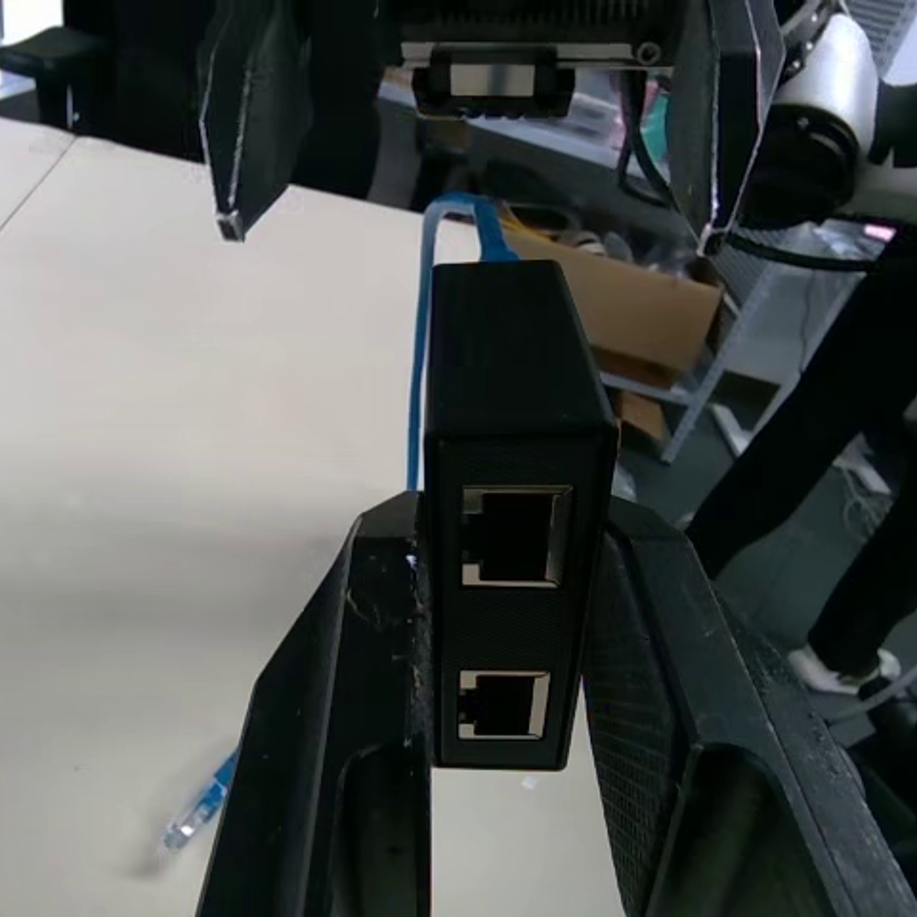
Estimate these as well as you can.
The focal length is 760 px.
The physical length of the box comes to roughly 7.0 cm.
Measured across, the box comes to 1.9 cm.
